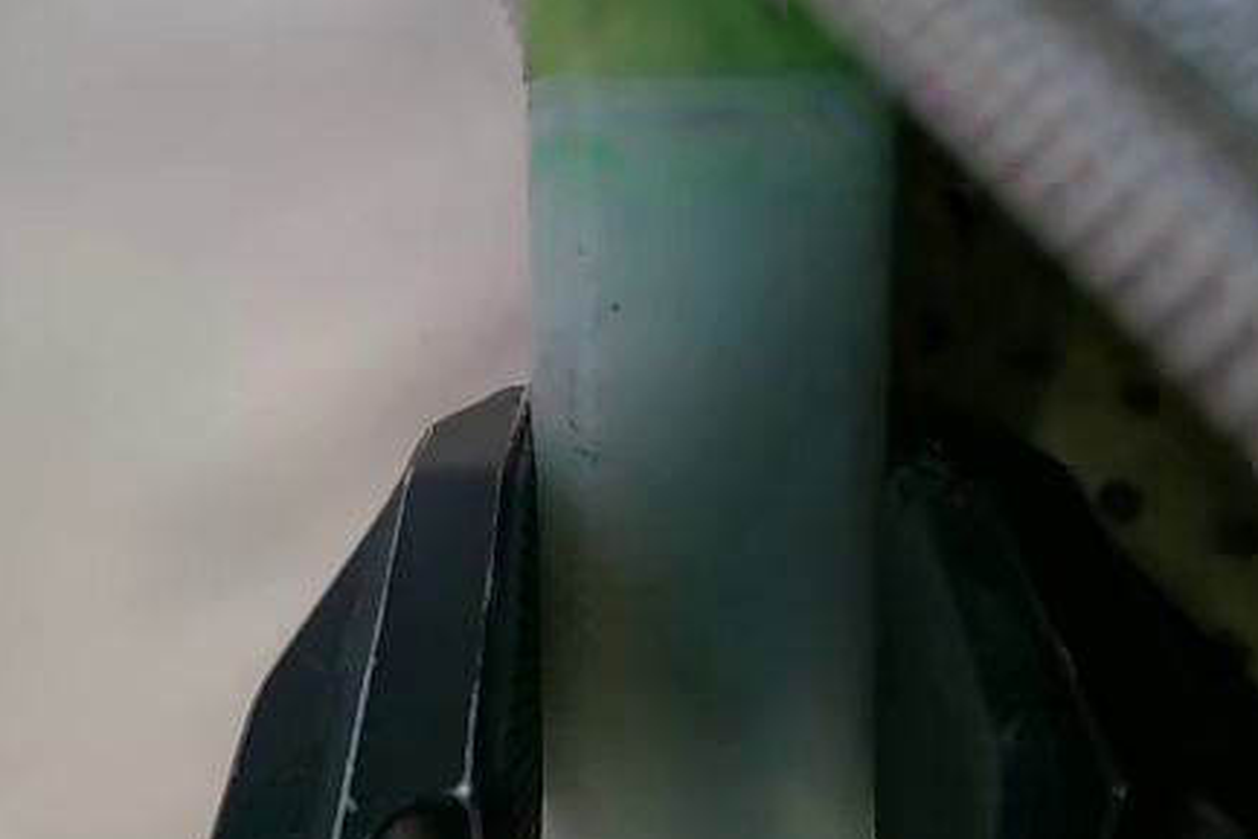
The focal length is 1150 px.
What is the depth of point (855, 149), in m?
0.075
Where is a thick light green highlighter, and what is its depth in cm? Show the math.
Location: (704, 497)
Endpoints: (539, 358), (888, 348)
Size in the image = √((888 − 539)² + (358 − 348)²) = 349 px
Actual size ≈ 2.4 cm
Distance from the camera = focal length × actual size / size in the image = 1150 × 2.4 / 349 = 7.9 cm
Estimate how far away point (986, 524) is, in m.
0.069
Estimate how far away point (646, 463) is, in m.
0.077
